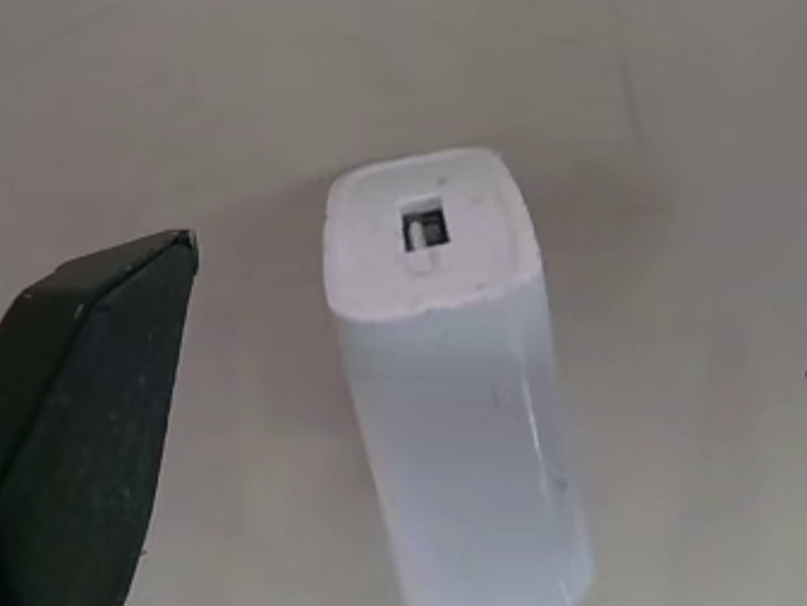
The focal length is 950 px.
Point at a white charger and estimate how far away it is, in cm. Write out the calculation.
Location: (456, 379)
Edge pixels: (356, 418), (554, 370)
Apparent size = sqrt((554 - 356)^2 + (418 - 370)^2) = 204 px
Real size ≈ 2.1 cm
Distance from the camera = focal length * real size / apparent size = 950 * 2.1 / 204 = 9.8 cm
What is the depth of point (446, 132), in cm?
11.5
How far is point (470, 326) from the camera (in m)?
0.091
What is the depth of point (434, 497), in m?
0.099
